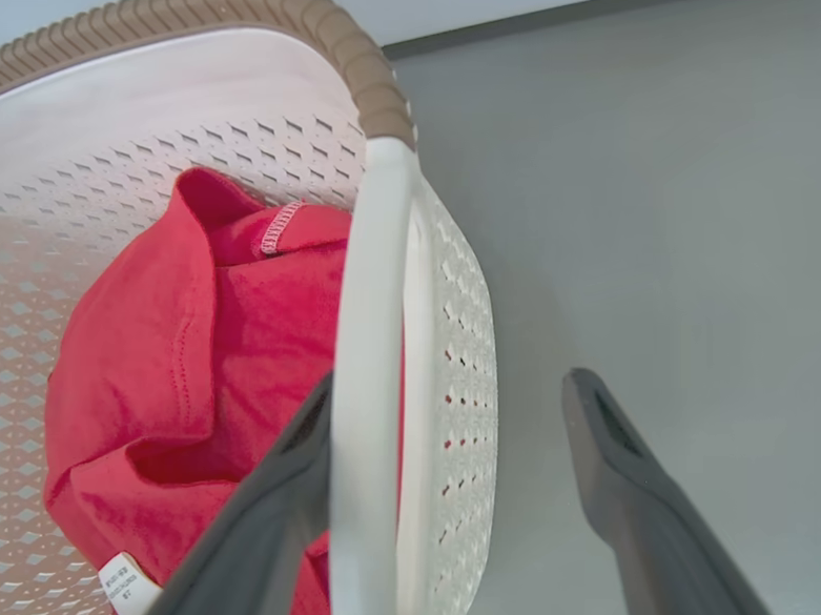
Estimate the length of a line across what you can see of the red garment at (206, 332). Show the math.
Real span ~ 15.5 cm
Opposite edges: (59, 524), (305, 205)
Apparent span = sqrt((305 - 59)**2 + (524 - 205)**2) = 403 px
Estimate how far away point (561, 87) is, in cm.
23.1
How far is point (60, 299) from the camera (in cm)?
24.0
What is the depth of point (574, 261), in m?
0.222
